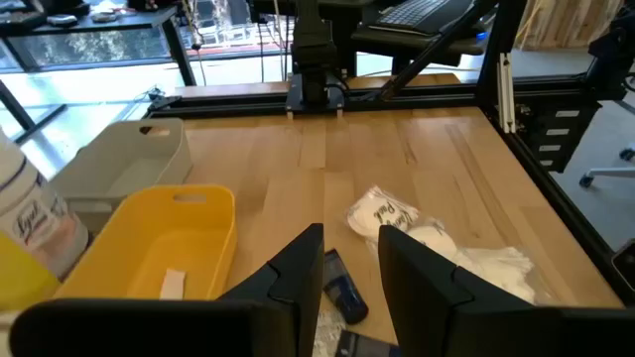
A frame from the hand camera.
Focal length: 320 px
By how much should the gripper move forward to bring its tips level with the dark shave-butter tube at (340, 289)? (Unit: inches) 7.7 inches along the approach axis.
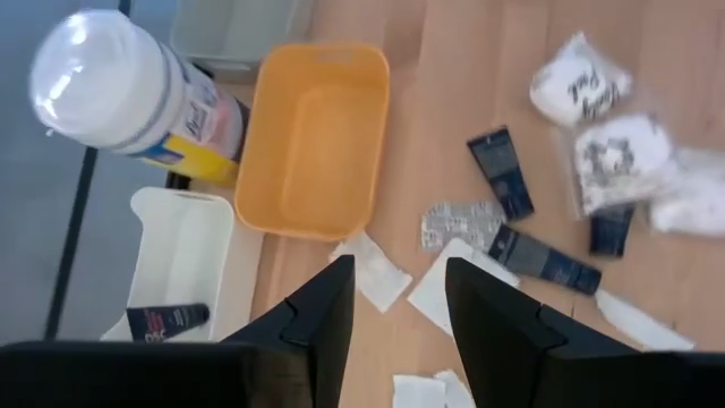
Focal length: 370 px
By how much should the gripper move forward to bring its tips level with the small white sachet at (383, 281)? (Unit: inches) 10.3 inches along the approach axis.
